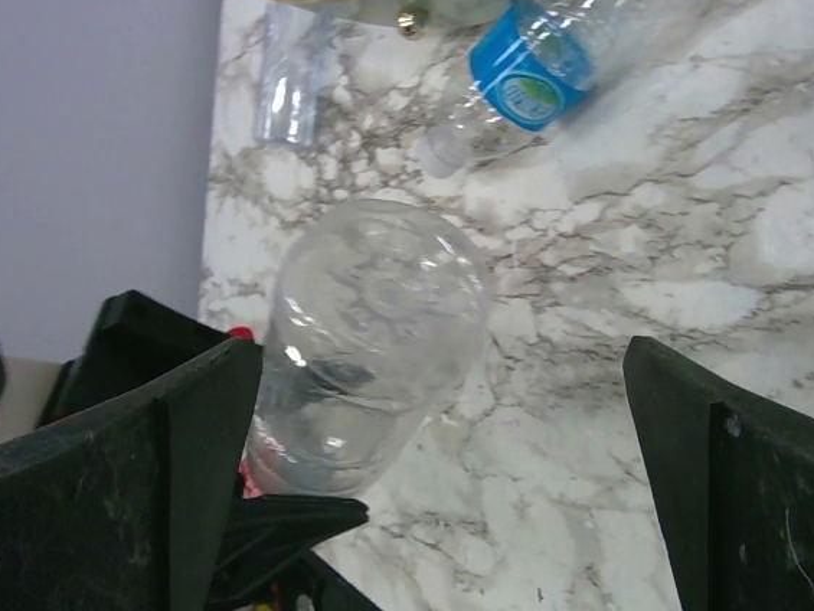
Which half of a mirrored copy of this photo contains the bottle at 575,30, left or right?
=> Left.
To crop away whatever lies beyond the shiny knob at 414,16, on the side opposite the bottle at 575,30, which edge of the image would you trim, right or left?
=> Left.
